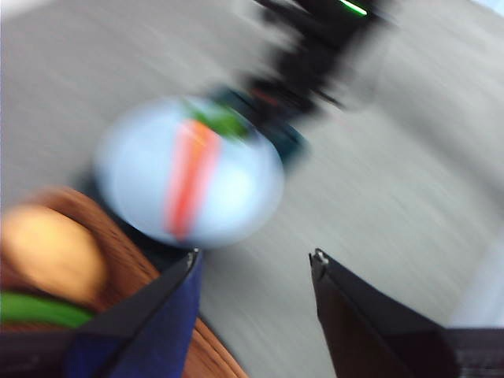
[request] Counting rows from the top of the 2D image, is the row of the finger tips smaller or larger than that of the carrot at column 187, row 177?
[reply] larger
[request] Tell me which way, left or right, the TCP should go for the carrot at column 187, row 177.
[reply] left
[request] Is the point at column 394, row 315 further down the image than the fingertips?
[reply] yes
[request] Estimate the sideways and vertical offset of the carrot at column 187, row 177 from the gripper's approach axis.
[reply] left by 8.8 cm / down by 7.1 cm
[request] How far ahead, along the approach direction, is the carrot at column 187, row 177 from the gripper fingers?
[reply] 31.6 cm
